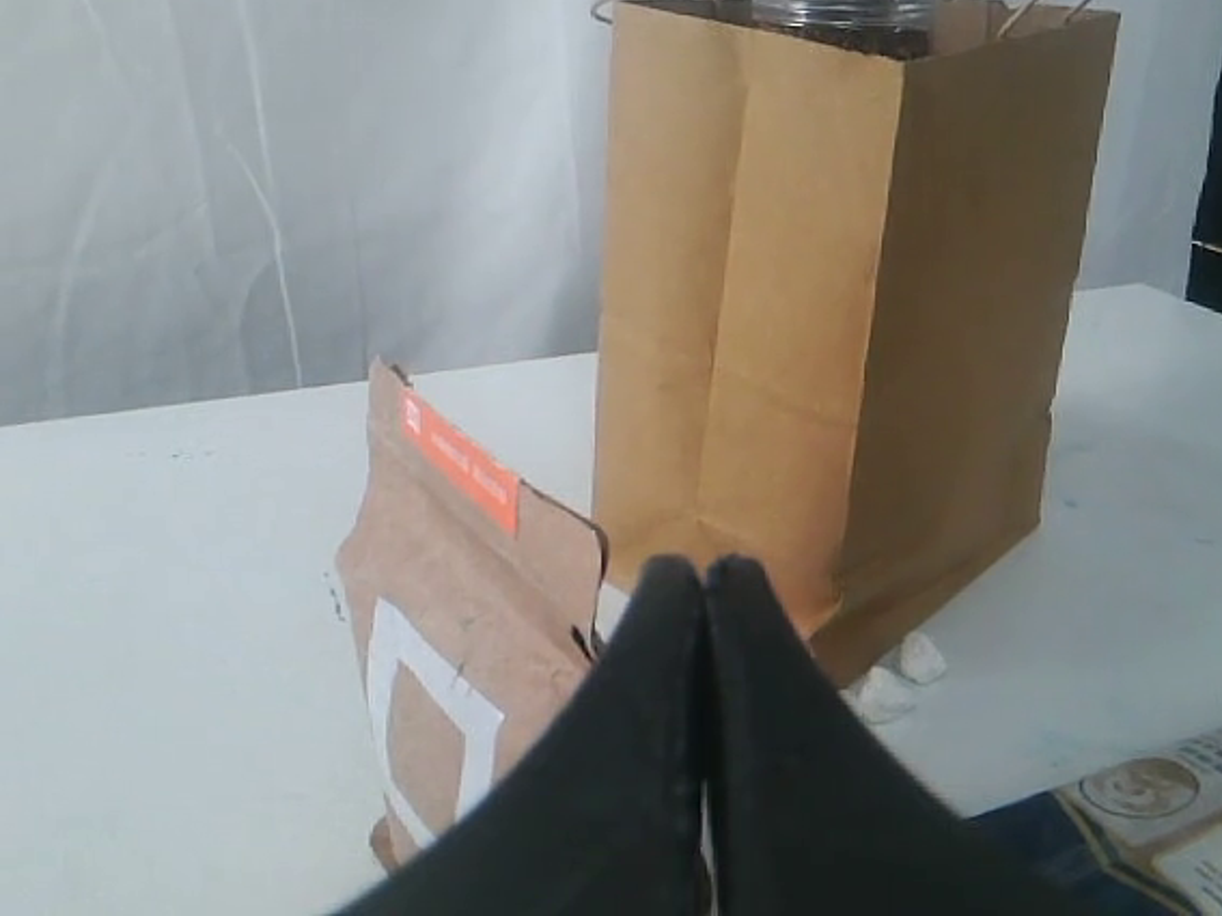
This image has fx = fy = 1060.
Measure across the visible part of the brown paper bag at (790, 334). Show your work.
Actual size ≈ 21.8 cm
Endpoints: (601, 325), (1060, 348)
Apparent size = √((1060 − 601)² + (348 − 325)²) = 460 px
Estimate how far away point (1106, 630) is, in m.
0.494
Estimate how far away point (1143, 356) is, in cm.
85.0
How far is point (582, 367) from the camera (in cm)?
77.7
